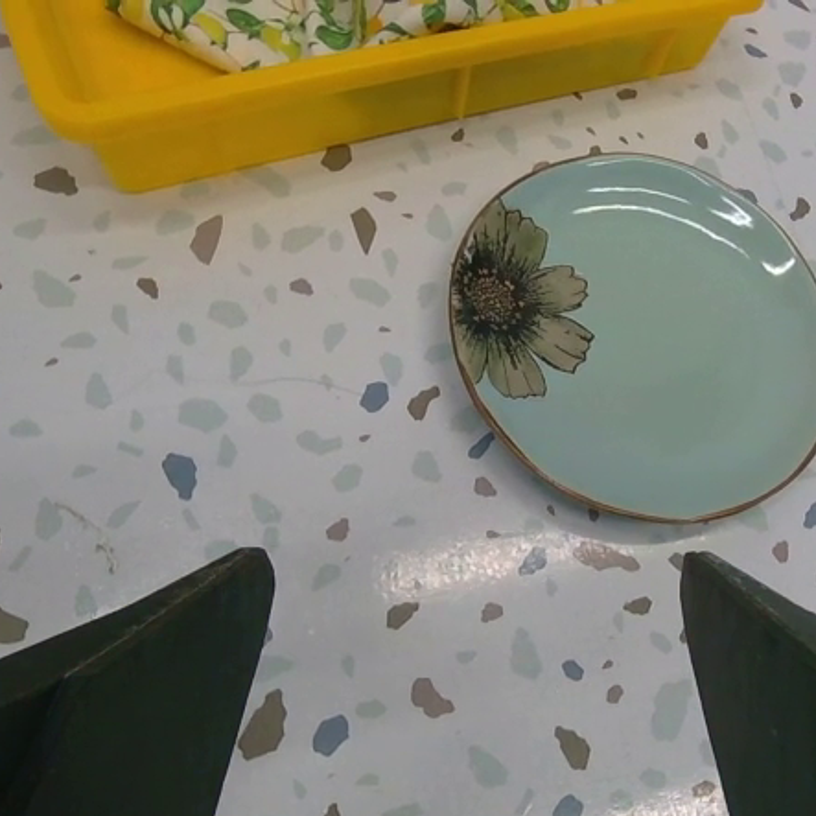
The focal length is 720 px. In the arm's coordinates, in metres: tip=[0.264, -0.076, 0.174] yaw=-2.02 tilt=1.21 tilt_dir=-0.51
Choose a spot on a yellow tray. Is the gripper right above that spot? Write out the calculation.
Yellow tray: pixel (164, 118)
Going straight down, the gripper lands at: (423, 645)
Offset right in the image ≈ -0.118 m
Offset up in the image ≈ 0.199 m
Image right, in the arm's axes = (cos(yaw), sin(yaw)) = (cos(-2.02), sin(-2.02)) = (-0.434, -0.901)
Image up, in the arm's axes = (-sin(yaw), cos(yaw)) = (0.901, -0.434)
Move = offset right · image right + offset up · image up = -0.118 · (-0.434, -0.901) + 0.199 · (0.901, -0.434) = (0.231, 0.020) m
Target = tip + move = (0.264, -0.076) + (0.231, 0.020) = (0.495, -0.056) m
Length of the move = √(0.231² + 0.020²) = 0.232 m
Lined up (within 0.02 m)? 0.232 ≥ 0.02, so no
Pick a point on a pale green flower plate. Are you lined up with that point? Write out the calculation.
Pale green flower plate: pixel (643, 330)
Going straight down, the gripper lands at: (423, 645)
Offset right in the image ≈ 0.106 m
Offset up in the image ≈ 0.159 m
Image right, in the arm's axes = (cos(yaw), sin(yaw)) = (cos(-2.02), sin(-2.02)) = (-0.434, -0.901)
Image up, in the arm's axes = (-sin(yaw), cos(yaw)) = (0.901, -0.434)
Move = offset right · image right + offset up · image up = 0.106 · (-0.434, -0.901) + 0.159 · (0.901, -0.434) = (0.097, -0.165) m
Target = tip + move = (0.264, -0.076) + (0.097, -0.165) = (0.361, -0.241) m
Length of the move = √(0.097² + (-0.165)²) = 0.191 m
Lined up (within 0.02 m)? 0.191 ≥ 0.02, so no
